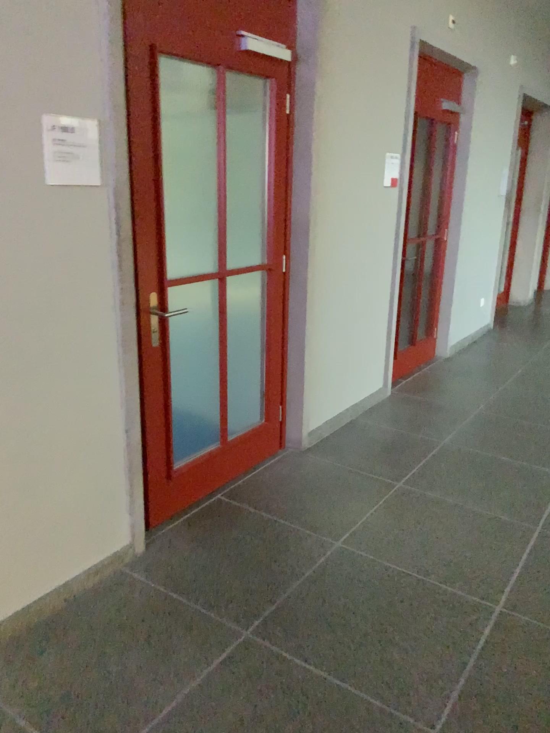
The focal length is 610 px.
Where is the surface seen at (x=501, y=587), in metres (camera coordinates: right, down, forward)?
(0.89, 0.89, 2.36)

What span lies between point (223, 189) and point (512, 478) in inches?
85.6

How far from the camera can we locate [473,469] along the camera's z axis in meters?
3.35

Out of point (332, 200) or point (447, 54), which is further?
point (447, 54)

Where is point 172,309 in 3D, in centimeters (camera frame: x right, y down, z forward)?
(-45, -21, 265)

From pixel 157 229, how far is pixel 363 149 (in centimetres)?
174

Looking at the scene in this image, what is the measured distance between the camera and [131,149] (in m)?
2.27

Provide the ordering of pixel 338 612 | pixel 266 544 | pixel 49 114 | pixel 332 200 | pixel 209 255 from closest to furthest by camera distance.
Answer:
pixel 49 114 < pixel 338 612 < pixel 266 544 < pixel 209 255 < pixel 332 200

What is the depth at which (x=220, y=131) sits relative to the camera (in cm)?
298

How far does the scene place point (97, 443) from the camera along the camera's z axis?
230 cm

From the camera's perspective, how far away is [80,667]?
6.41ft

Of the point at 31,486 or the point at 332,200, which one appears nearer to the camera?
the point at 31,486

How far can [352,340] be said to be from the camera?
3.95 meters

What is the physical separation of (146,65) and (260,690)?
2.19 metres

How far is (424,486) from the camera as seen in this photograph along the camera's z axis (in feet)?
10.3

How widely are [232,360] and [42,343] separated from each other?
5.37 feet

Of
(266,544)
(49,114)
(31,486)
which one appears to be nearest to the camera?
(49,114)

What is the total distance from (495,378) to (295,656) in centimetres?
348

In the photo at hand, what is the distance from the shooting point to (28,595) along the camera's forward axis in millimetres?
2125

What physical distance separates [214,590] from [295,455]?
1.26 m

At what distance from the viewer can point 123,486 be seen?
8.07 ft

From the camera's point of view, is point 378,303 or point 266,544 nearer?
point 266,544

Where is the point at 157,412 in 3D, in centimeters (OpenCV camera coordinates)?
(-50, 23, 261)
